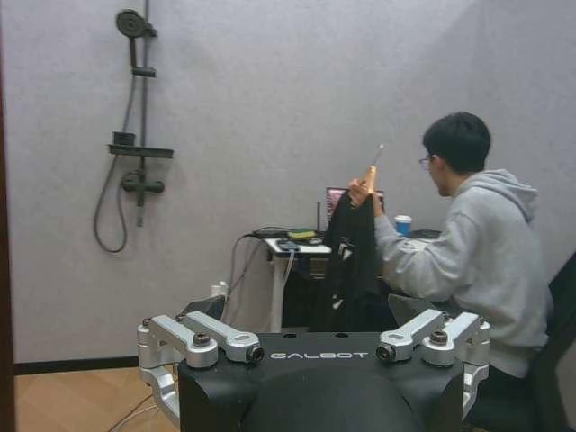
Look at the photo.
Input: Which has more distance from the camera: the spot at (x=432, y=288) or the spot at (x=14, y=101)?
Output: the spot at (x=14, y=101)
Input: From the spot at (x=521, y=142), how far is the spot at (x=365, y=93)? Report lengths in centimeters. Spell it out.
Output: eighty-two centimetres
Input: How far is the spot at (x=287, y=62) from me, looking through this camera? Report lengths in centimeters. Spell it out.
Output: one hundred eighty-one centimetres
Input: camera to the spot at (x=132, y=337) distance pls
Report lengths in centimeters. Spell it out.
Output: one hundred seventy-five centimetres
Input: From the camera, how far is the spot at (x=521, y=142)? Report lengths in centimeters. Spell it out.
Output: one hundred seventy-five centimetres
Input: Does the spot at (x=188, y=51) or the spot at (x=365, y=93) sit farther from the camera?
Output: the spot at (x=365, y=93)
